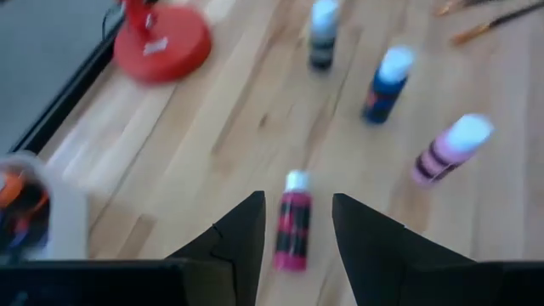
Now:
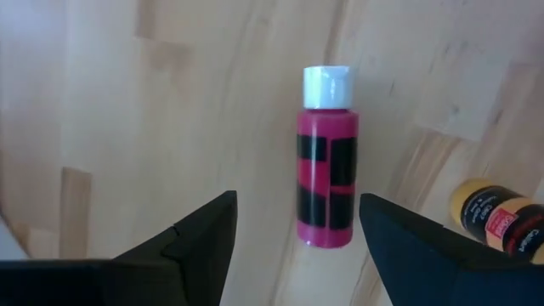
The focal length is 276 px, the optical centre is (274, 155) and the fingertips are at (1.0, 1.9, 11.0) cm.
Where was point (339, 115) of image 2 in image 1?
[302, 194]
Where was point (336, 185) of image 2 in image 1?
[299, 229]
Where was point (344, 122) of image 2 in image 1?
[304, 198]
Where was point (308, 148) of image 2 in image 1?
[285, 209]
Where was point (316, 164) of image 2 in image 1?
[289, 217]
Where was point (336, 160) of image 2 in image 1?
[298, 216]
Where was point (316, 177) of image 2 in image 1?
[288, 223]
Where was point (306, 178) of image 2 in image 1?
[282, 225]
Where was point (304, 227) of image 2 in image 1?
[278, 256]
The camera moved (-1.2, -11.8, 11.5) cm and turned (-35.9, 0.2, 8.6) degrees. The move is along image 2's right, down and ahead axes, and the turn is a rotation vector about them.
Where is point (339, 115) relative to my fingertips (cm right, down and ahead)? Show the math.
Match in image 1: (302, 194)
Lens distortion: small
Without the rotation = (302, 194) rotated by (35.9, -0.2, -8.6) degrees = (296, 4)
Shift in y = 4 − 115 = -111 px
Pixels from centre = 4 − 155 = -151 px
Depth = (focal length × move down − pixels from centre × move ahead) ÷ shift = (276 × (-11.8) − (-151) × 11.5) ÷ (-111) = (-3256.8 − (-1736.5)) ÷ (-111) = -1520.3 ÷ (-111) = 13.7 cm
Right of the camera = (x − centre x) × depth ÷ focal length = (339 − 274) × 13.7 ÷ 276 = 3.2 cm
Down from the camera = (y − centre y) × depth ÷ focal length = (115 − 155) × 13.7 ÷ 276 = -2.0 cm
From the fingertips = (right, down, depth) − fingertips = (3.2, -2.0, 13.7) − (1.0, 1.9, 11.0) = (2.2, -3.9, 2.7) cm
Would closing now pinch that exact spot? no
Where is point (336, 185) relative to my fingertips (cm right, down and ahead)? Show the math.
Match in image 1: (299, 229)
Lens distortion: small
Without the rotation = (299, 229) rotated by (35.9, -0.2, -8.6) degrees = (296, 45)
Shift in y = 45 − 185 = -140 px
Pixels from centre = 45 − 155 = -110 px
Depth = (focal length × move down − pixels from centre × move ahead) ÷ shift = (276 × (-11.8) − (-110) × 11.5) ÷ (-140) = (-3256.8 − (-1265)) ÷ (-140) = -1991.8 ÷ (-140) = 14.2 cm
Right of the camera = (x − centre x) × depth ÷ focal length = (336 − 274) × 14.2 ÷ 276 = 3.2 cm
Down from the camera = (y − centre y) × depth ÷ focal length = (185 − 155) × 14.2 ÷ 276 = 1.5 cm
From the fingertips = (right, down, depth) − fingertips = (3.2, 1.5, 14.2) − (1.0, 1.9, 11.0) = (2.2, -0.4, 3.2) cm
Would closing now pinch that exact spot? no
